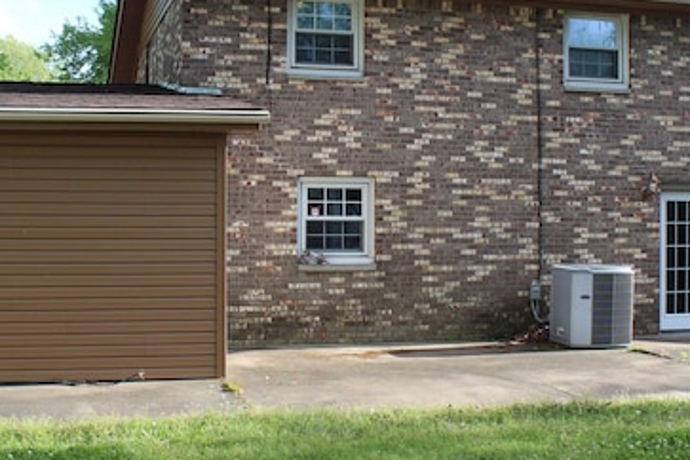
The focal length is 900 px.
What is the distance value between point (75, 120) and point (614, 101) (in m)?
7.91

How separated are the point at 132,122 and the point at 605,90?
7.24m

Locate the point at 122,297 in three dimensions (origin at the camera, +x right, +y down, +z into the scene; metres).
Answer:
(-2.29, 0.69, 9.17)

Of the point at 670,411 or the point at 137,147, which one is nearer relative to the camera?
the point at 670,411

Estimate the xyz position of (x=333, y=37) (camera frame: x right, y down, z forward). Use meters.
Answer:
(-0.16, -2.60, 12.03)

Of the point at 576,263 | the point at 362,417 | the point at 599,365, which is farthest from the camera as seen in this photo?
the point at 576,263

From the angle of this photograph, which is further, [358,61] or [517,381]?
[358,61]

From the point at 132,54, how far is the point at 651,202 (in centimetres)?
985

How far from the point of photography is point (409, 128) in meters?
12.2

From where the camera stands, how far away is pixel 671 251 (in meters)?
13.6

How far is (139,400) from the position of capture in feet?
26.8

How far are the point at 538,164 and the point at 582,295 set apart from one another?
6.61ft

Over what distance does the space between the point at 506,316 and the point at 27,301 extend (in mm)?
6559

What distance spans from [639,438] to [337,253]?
584cm

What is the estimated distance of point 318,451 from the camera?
615cm

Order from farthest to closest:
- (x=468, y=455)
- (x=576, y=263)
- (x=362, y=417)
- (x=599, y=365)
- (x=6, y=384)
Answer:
(x=576, y=263)
(x=599, y=365)
(x=6, y=384)
(x=362, y=417)
(x=468, y=455)

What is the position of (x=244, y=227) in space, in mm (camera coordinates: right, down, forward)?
(-1294, -39, 11459)

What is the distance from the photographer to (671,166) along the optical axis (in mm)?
13348

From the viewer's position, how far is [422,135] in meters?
12.3

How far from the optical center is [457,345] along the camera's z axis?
12.1 meters

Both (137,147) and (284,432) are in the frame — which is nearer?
(284,432)

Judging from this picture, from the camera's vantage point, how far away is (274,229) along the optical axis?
11.6 metres

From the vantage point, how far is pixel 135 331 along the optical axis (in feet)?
30.1
